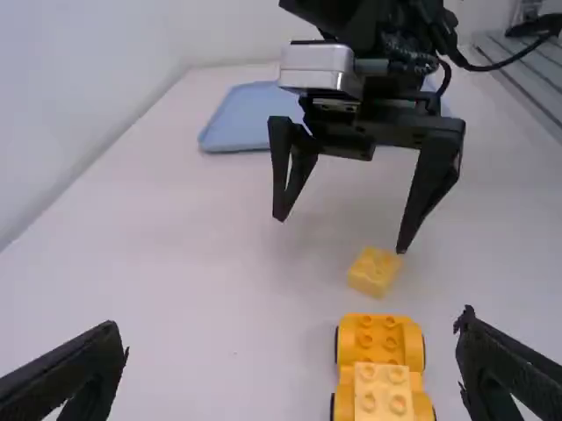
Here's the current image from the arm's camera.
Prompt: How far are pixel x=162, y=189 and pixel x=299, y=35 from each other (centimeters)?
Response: 56 cm

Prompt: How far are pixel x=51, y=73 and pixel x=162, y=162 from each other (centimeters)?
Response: 21 cm

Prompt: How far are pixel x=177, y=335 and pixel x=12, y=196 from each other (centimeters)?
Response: 33 cm

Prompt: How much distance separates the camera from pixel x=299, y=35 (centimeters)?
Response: 81 cm

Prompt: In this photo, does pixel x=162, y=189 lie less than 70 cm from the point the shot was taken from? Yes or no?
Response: yes

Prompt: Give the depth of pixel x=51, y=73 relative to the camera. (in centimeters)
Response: 50 cm

